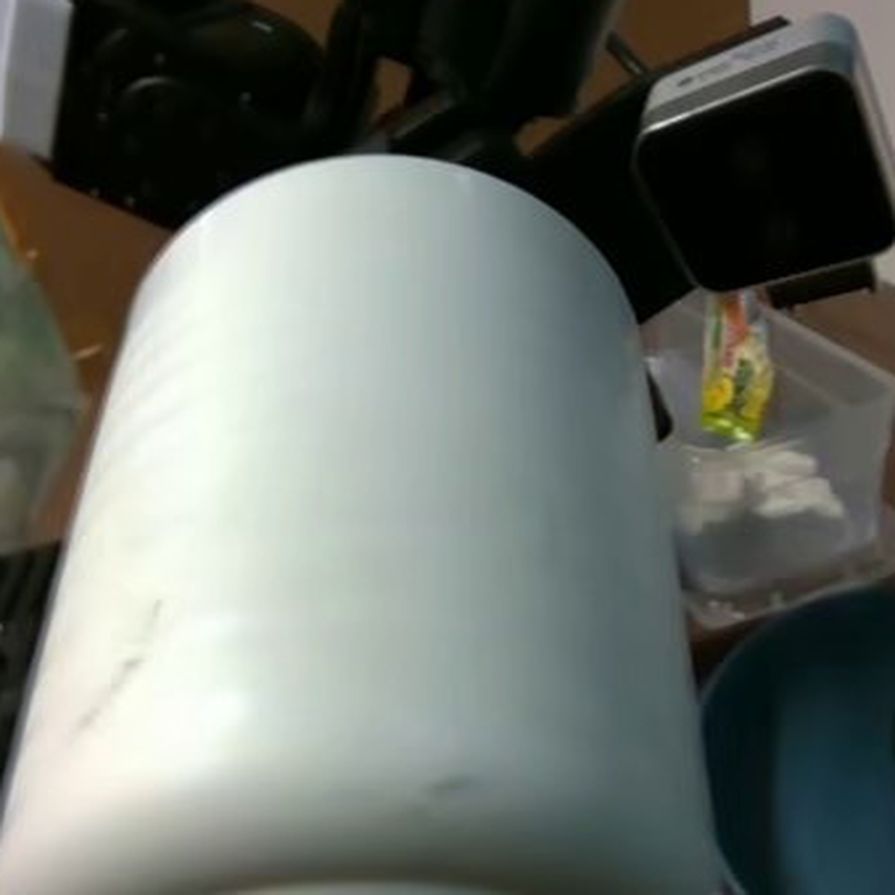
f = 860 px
Would you say the large blue plate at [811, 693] is left or right of the gripper?
Relative to my fingers, the large blue plate is on my right.

Determine if the end effector, advanced 0.1 metres along its pointing direction, would still be short of the large blue plate. Reply YES or NO.
YES.

